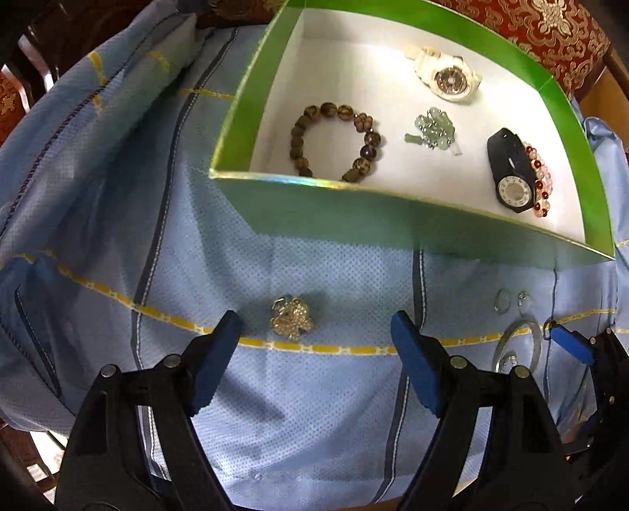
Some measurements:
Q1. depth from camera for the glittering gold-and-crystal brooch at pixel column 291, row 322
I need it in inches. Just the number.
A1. 4.5

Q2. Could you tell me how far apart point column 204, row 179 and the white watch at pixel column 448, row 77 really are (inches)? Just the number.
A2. 8.0

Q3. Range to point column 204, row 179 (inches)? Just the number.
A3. 5.2

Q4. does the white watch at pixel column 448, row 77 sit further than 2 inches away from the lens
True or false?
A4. True.

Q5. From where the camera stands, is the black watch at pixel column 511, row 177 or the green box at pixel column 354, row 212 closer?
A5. green box

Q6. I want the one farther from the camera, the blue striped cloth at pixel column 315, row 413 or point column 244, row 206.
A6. blue striped cloth at pixel column 315, row 413

